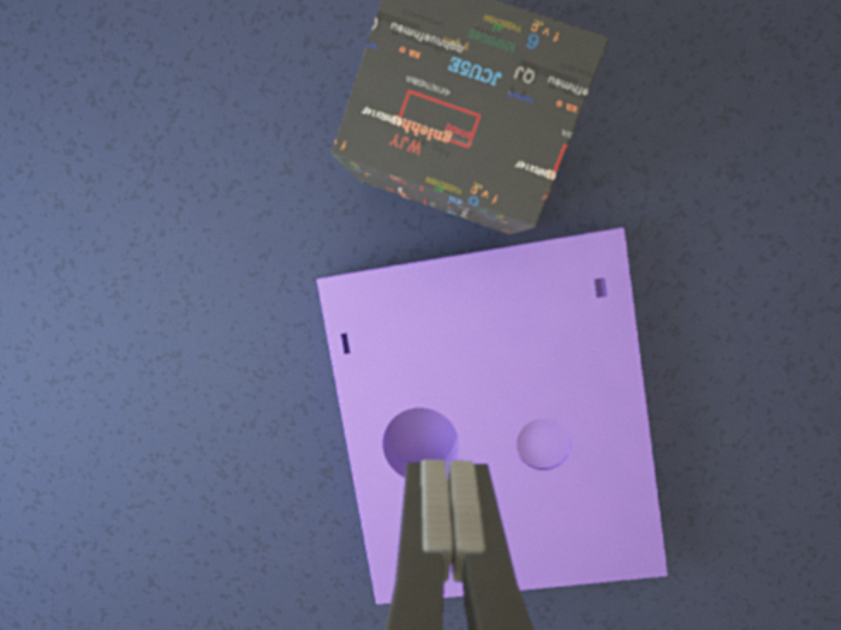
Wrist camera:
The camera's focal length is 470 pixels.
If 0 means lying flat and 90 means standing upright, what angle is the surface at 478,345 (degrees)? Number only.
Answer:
0
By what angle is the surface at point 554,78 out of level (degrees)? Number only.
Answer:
0
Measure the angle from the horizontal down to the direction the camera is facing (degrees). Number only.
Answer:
82
